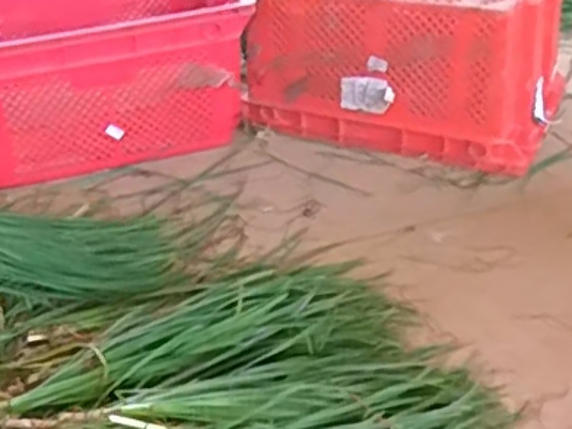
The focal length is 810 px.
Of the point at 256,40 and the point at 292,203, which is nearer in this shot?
the point at 292,203

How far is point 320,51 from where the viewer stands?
1.660 meters

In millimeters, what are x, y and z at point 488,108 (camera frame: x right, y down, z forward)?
(386, -203, 1586)

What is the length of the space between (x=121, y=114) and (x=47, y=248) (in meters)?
0.371

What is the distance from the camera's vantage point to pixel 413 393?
106.6 centimetres

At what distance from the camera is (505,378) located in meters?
1.170

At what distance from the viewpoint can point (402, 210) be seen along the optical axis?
1517 millimetres

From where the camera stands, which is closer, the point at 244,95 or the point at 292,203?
the point at 292,203

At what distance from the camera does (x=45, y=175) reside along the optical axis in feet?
5.441

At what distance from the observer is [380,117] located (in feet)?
5.487

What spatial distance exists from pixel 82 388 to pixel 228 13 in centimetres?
81.2

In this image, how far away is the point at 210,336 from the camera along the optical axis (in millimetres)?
1145

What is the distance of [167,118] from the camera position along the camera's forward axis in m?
1.670

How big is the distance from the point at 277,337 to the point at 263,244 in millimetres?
320

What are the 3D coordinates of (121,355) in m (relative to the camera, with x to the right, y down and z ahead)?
(-0.226, 0.194, 1.114)

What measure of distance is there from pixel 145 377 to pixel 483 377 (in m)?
0.469

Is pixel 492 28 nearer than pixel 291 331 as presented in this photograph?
No

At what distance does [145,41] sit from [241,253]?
1.478ft

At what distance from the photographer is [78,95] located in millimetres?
1554

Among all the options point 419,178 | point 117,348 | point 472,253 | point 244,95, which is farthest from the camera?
point 244,95

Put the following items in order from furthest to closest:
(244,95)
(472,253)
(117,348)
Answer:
(244,95), (472,253), (117,348)

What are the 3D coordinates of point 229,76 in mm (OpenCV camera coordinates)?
(-113, -278, 1628)

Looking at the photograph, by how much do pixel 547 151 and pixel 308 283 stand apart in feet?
2.231
